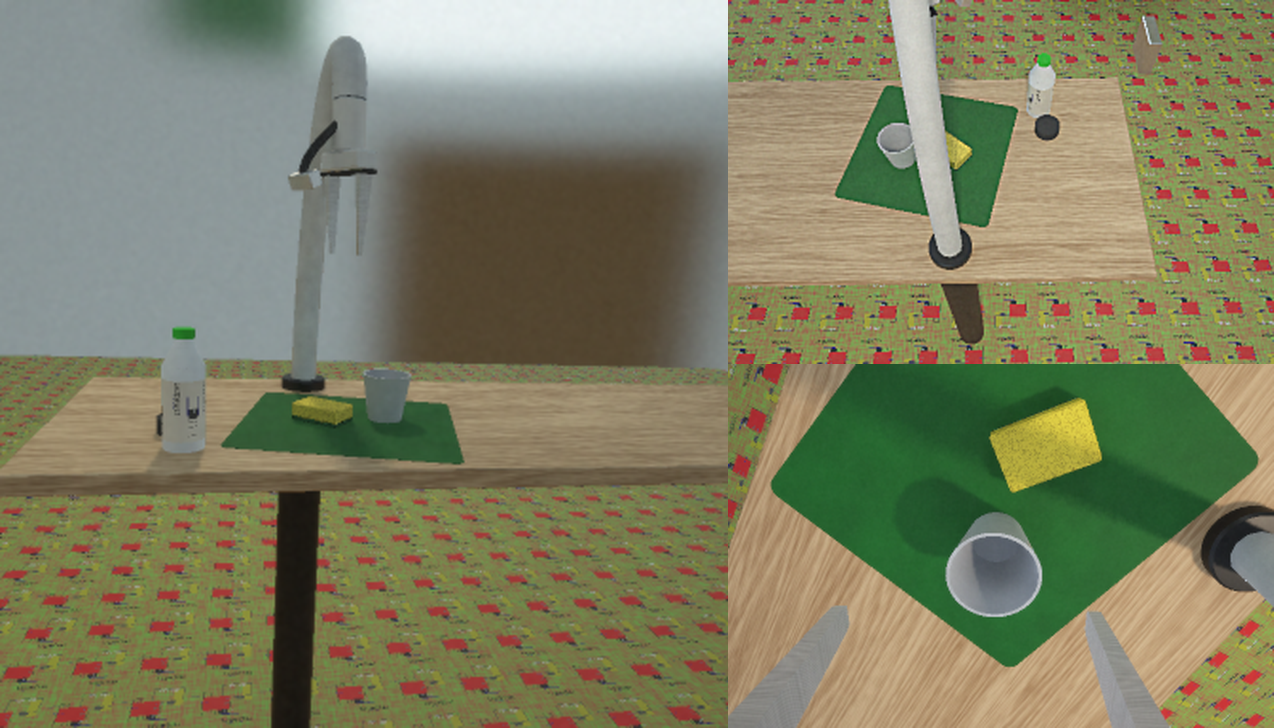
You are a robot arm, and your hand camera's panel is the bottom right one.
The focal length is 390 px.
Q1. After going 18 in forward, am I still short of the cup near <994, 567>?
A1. no

